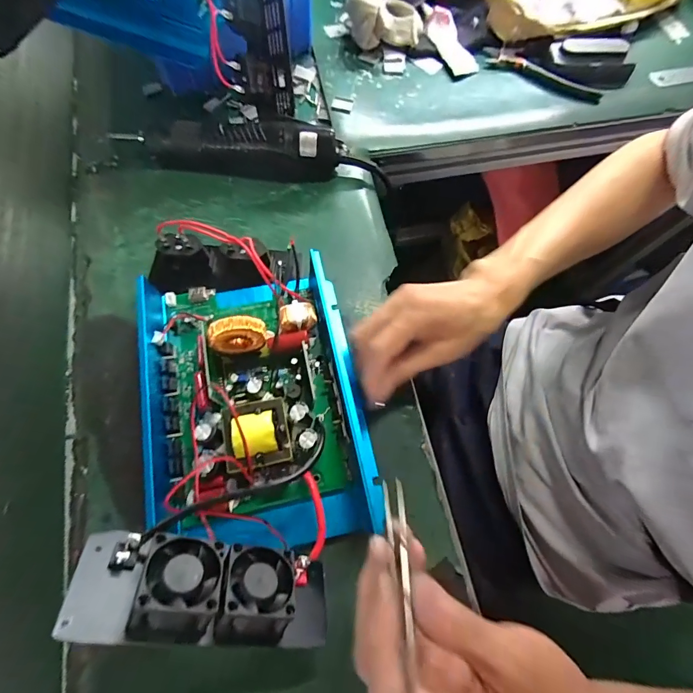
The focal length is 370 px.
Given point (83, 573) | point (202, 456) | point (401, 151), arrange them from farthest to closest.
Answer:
1. point (401, 151)
2. point (202, 456)
3. point (83, 573)

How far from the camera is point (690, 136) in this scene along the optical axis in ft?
0.934

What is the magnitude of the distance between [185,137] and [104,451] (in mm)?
303

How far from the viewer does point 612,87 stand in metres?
0.453

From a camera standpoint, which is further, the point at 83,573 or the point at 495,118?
the point at 495,118

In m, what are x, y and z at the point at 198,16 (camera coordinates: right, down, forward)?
(-0.128, -0.284, 0.318)

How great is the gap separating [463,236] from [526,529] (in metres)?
0.844

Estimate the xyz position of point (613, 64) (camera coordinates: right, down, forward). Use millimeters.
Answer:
(322, -340, 446)

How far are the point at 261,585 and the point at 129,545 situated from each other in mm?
77

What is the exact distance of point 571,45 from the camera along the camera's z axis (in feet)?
1.439

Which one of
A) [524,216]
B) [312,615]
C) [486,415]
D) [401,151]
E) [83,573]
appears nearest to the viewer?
[83,573]

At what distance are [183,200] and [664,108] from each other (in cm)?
56.6

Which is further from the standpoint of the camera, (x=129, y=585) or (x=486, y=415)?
(x=486, y=415)

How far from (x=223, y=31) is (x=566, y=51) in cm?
39.4

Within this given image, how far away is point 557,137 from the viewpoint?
44.4cm

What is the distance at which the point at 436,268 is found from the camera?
1126mm

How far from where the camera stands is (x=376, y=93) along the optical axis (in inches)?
17.42

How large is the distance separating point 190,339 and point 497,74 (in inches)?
19.08

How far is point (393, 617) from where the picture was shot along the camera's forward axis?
0.158 meters

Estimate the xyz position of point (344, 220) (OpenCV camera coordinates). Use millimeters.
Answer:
(-2, -130, 381)

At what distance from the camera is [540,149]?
46.4cm

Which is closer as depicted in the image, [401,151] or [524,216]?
[401,151]

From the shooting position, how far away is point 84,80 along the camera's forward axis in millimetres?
422
